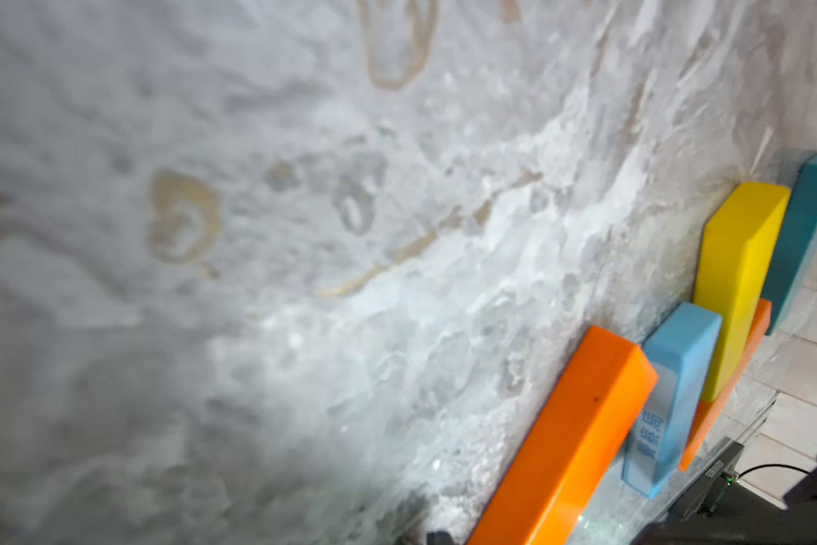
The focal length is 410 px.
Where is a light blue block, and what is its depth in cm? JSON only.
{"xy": [672, 395], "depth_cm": 14.5}
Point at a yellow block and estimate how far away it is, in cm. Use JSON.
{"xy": [739, 282], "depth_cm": 14.2}
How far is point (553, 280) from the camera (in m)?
0.09
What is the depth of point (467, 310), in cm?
7.7
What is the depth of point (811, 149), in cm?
19.9
